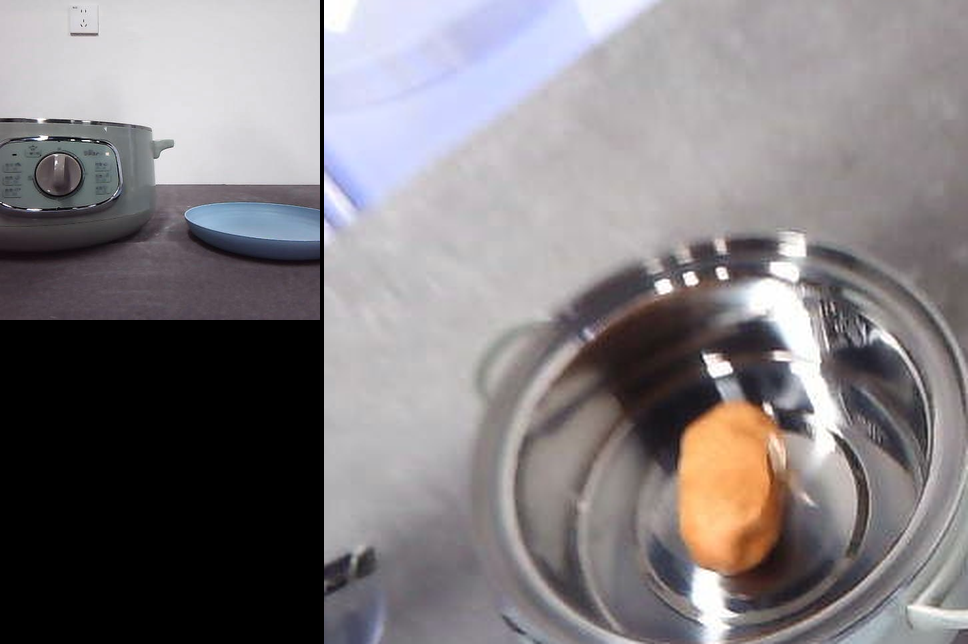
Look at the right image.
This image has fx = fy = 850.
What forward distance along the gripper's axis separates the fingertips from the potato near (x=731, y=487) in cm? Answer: 26.4
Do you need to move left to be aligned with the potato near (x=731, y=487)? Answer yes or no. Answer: No.
